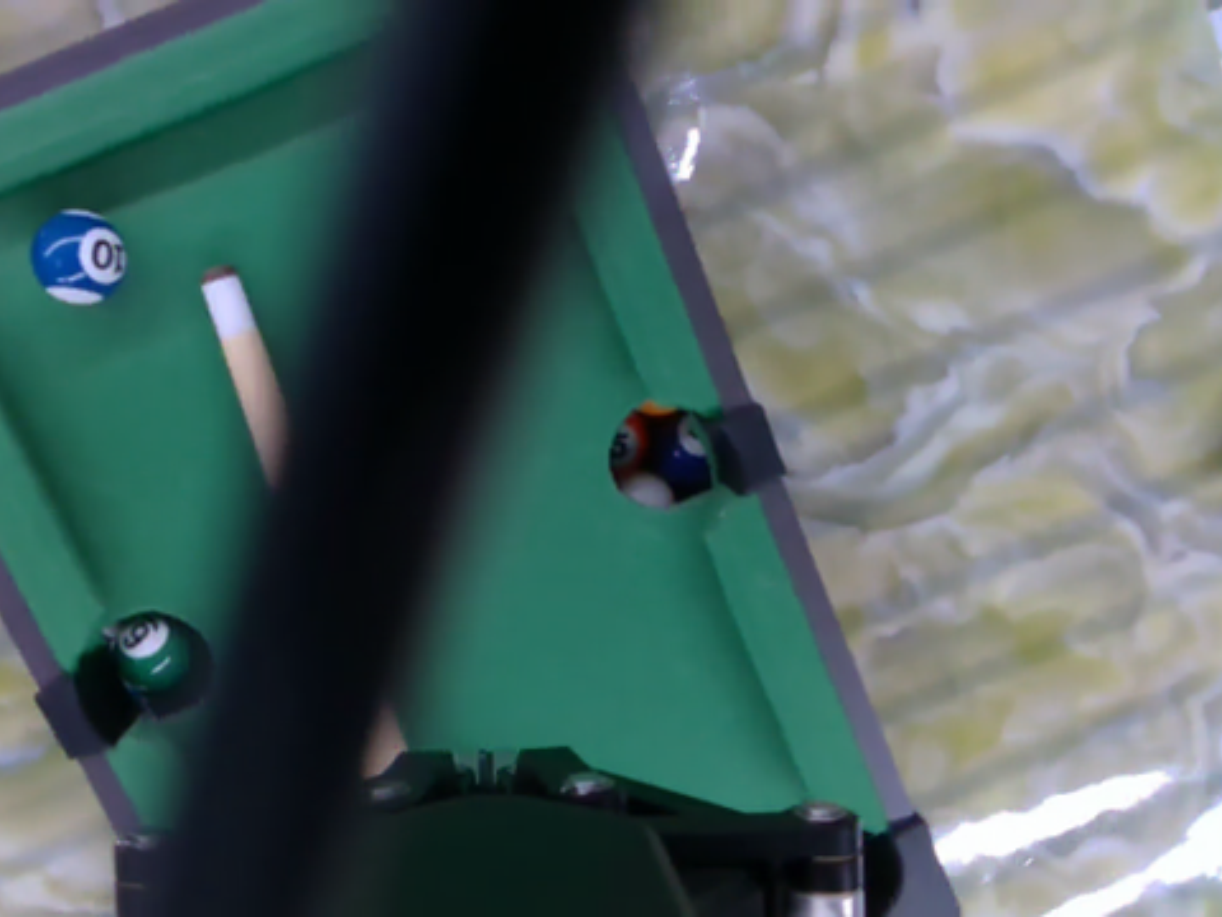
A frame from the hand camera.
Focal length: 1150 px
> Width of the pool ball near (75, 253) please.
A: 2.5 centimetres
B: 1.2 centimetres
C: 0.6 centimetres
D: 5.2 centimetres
A
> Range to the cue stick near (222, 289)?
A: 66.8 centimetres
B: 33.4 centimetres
B
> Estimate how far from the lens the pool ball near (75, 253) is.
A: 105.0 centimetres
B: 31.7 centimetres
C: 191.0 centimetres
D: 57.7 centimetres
B
